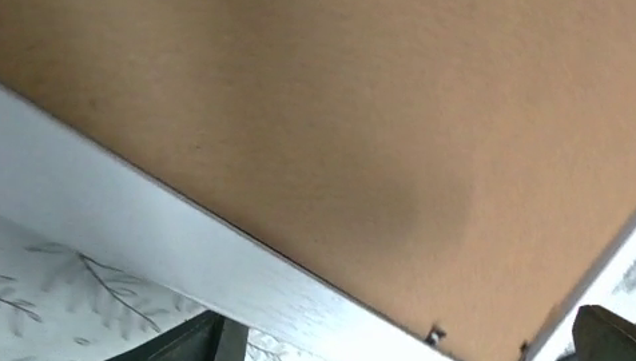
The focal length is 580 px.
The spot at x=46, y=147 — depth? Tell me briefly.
About 4.6 inches from the camera.

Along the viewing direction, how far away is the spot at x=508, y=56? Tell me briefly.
It's 5.9 inches away.

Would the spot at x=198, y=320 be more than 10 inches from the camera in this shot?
no

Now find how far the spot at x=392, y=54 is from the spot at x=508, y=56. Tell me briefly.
About 1.4 inches, straight-line.

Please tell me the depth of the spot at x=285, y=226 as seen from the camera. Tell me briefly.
Close to 5.6 inches.

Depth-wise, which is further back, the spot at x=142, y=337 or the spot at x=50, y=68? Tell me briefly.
The spot at x=142, y=337 sits farther back.

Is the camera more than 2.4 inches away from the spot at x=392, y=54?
yes

